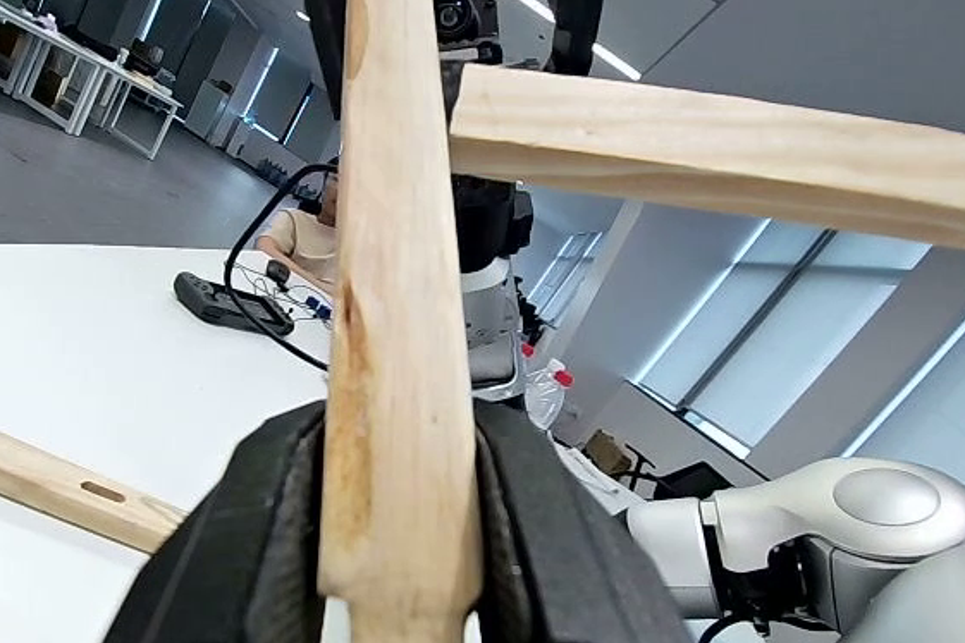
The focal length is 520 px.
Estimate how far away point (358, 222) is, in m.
0.090
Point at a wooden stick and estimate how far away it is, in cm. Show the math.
Position in the image: (721, 153)
Edge pixels: (715, 211), (732, 97)
Apparent span = sqrt((732 - 715)**2 + (211 - 97)**2) = 115 px
Actual span ~ 3.0 cm
Distance from the camera = focal length * actual span / apparent span = 520 * 3.0 / 115 = 13.6 cm
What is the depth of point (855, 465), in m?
0.325
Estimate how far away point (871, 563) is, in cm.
28.7
